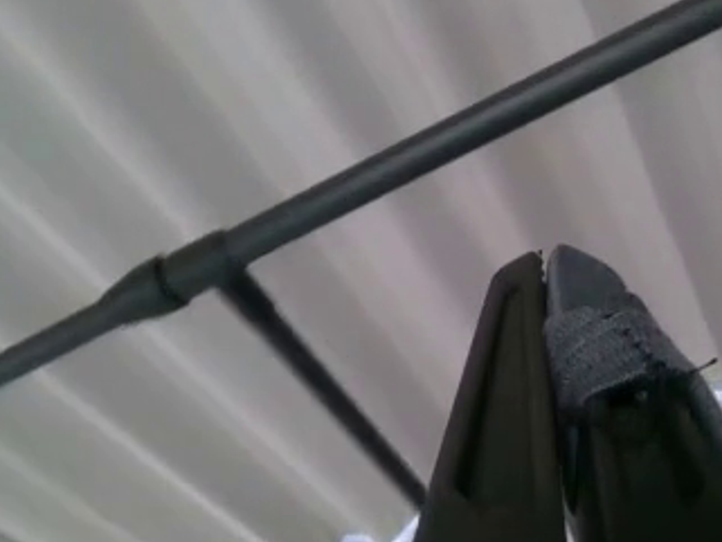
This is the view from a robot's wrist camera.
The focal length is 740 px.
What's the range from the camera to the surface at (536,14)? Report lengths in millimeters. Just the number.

991

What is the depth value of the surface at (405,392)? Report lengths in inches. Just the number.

55.7

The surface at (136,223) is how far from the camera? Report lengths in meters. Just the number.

1.158

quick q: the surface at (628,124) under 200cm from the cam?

yes

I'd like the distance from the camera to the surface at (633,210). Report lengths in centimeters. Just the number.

118.2

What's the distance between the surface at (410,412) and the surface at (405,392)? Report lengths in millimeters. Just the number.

53

